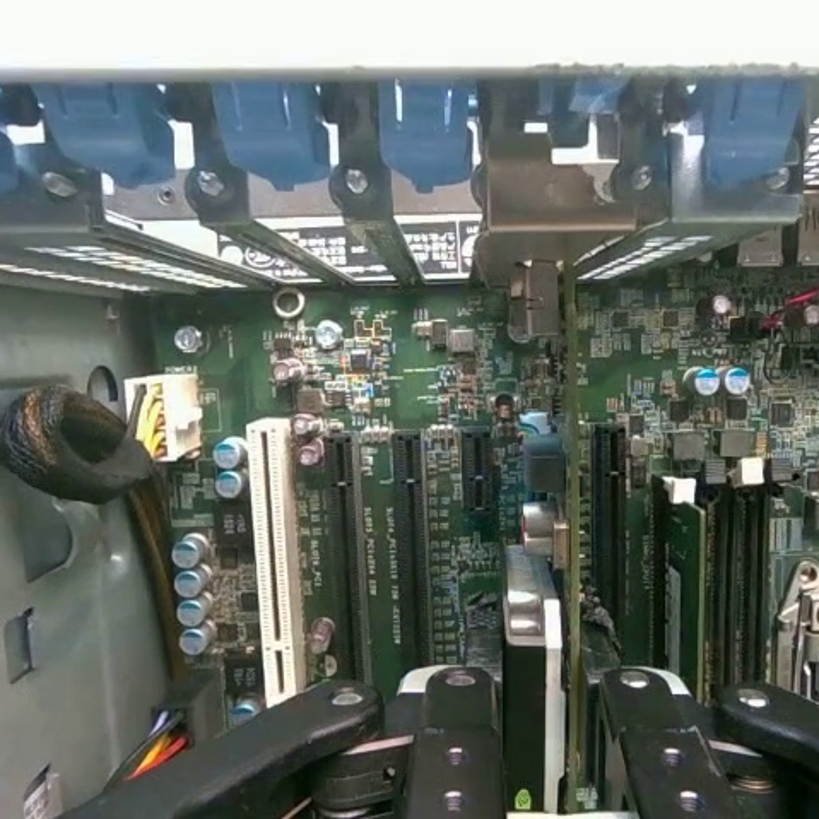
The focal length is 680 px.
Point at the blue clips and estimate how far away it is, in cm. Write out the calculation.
Position in the image: (419, 129)
Opposite edges: (380, 136), (472, 136)
Apparent span = 472 - 380 = 92 px
True span ~ 1.2 cm
Depth = focal length * true span / apparent span = 680 * 1.2 / 92 = 8.9 cm
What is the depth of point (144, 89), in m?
0.085
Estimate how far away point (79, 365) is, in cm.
17.9
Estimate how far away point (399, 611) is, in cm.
21.9
